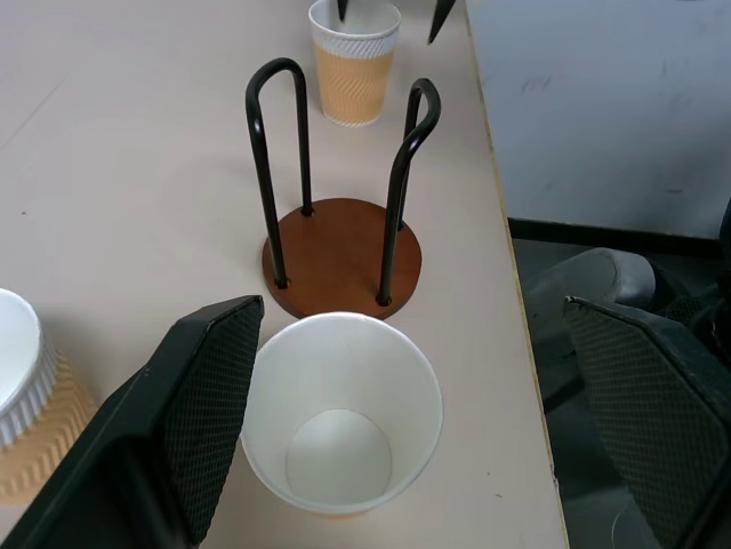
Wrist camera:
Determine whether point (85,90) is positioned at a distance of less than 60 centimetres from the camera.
Yes
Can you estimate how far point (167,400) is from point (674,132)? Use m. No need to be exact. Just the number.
1.12
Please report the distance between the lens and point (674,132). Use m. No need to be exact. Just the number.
0.91
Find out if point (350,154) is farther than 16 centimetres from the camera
Yes
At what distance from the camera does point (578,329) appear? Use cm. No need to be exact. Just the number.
10
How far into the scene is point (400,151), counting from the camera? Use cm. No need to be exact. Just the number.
19
